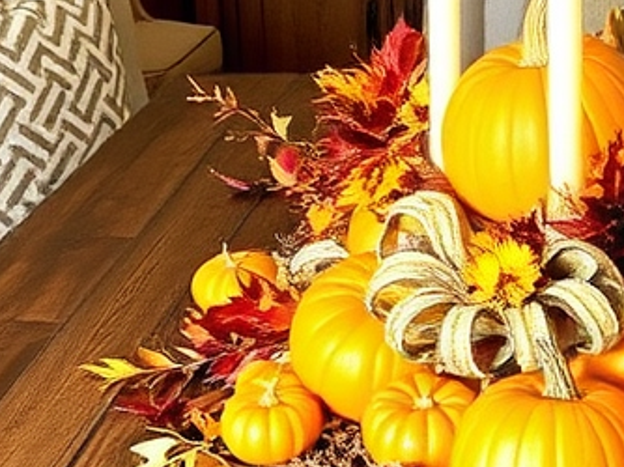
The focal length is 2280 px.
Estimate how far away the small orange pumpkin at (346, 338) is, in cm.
175.9
